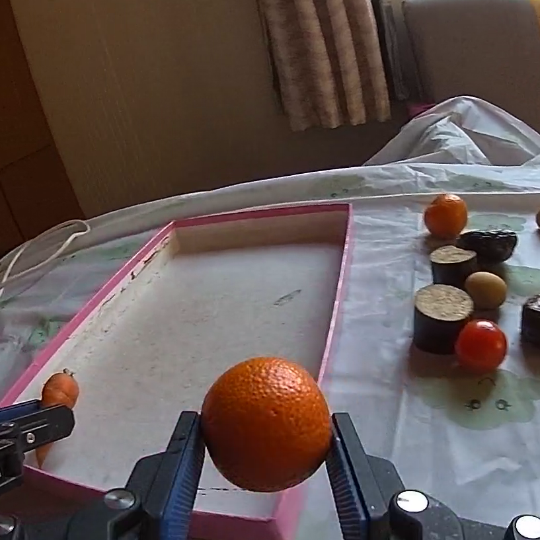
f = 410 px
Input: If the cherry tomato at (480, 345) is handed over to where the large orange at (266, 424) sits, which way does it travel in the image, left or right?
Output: left
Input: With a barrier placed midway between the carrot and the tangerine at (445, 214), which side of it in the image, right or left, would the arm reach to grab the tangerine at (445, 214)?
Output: right
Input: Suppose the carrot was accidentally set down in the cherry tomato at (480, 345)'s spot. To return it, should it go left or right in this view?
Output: left
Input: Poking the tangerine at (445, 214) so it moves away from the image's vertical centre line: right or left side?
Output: left
